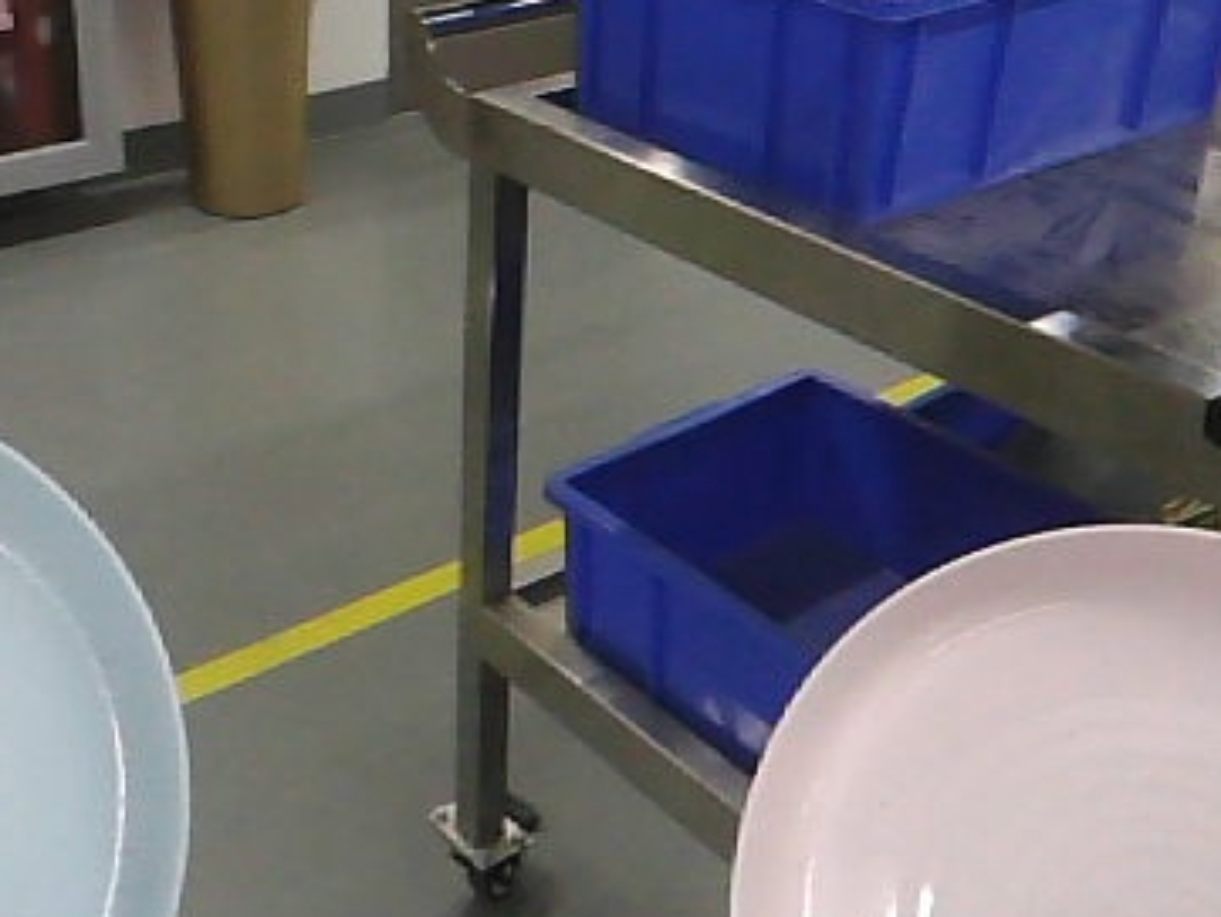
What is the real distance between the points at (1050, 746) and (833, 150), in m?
0.873
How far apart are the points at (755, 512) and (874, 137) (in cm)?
56.9
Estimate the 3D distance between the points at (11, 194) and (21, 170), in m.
0.051
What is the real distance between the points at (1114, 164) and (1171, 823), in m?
1.049
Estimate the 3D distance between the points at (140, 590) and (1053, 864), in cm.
21.0
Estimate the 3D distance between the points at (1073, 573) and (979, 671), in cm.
3.2
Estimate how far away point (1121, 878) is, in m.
0.366
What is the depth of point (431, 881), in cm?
183.6
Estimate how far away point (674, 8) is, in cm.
131.3
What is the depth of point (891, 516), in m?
1.664
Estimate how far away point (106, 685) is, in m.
0.359
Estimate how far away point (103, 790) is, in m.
0.352
